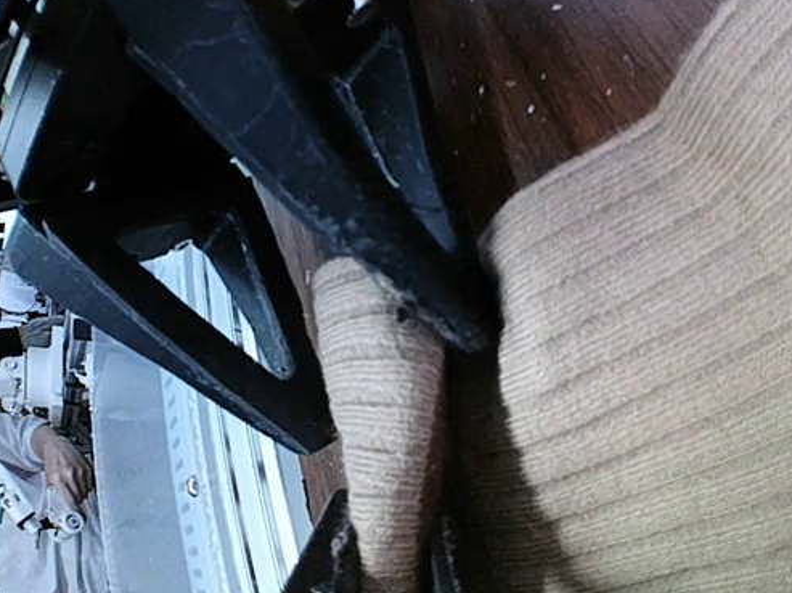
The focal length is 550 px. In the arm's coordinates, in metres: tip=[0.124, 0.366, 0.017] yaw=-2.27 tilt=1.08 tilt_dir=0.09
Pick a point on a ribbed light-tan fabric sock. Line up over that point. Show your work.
Ribbed light-tan fabric sock: at (675, 441)
Where the gripper would land: (441, 502)
Offset right in the picture ≈ 0.050 m
Offset up in the picture ≈ 0.016 m
Picture right, in the arm's axes = (cos(yaw), sin(yaw)) = (cos(-2.27), sin(-2.27)) = (-0.644, -0.765)
Picture up, in the arm's axes = (-sin(yaw), cos(yaw)) = (0.765, -0.644)
Move = offset right · picture right + offset up · picture up = 0.050 · (-0.644, -0.765) + 0.016 · (0.765, -0.644) = (-0.020, -0.049) m
New position = tip + move = (0.124, 0.366) + (-0.020, -0.049) = (0.104, 0.317) m
Length of the move = √((-0.020)² + (-0.049)²) = 0.053 m
Already lined up (within 0.02 m)? 0.053 ≥ 0.02, so no
